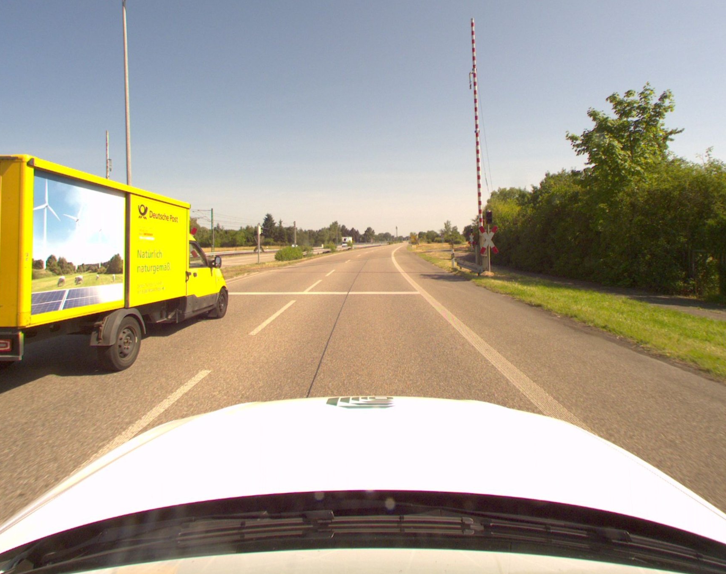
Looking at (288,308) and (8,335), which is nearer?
(8,335)

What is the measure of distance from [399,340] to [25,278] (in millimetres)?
4567

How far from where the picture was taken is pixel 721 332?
758 centimetres

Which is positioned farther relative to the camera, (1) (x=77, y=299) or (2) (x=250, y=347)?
(2) (x=250, y=347)

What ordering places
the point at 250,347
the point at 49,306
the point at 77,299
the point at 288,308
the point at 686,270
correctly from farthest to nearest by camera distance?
1. the point at 686,270
2. the point at 288,308
3. the point at 250,347
4. the point at 77,299
5. the point at 49,306

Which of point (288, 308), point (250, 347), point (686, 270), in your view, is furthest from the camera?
point (686, 270)

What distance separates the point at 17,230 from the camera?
342 cm

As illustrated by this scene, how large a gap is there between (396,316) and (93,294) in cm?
551

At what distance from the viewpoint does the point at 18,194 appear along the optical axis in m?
3.42

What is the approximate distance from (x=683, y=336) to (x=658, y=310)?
11.2 feet

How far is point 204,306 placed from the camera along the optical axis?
7.65 meters

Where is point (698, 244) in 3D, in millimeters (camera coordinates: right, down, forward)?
(10909, -1406, 13513)

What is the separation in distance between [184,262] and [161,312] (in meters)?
1.11

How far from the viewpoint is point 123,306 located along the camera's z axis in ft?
16.1

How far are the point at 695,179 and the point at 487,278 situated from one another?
742 cm

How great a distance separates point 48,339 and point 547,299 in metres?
9.86

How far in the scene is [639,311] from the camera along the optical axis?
1003 cm

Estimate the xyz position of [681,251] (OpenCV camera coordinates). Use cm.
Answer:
(1041, -118, 1360)

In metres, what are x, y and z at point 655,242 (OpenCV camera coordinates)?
(10.86, -1.68, 15.38)

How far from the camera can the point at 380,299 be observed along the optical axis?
1110 cm

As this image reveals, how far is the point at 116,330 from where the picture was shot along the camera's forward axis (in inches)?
216

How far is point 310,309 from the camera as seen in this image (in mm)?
9544

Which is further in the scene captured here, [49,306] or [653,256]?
[653,256]
